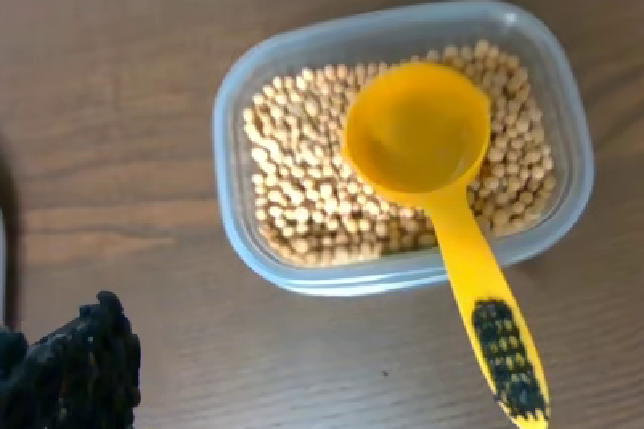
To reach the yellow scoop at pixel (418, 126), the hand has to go right.
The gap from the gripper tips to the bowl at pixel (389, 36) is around seventeen centimetres.
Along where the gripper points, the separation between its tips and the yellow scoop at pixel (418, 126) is sixteen centimetres.
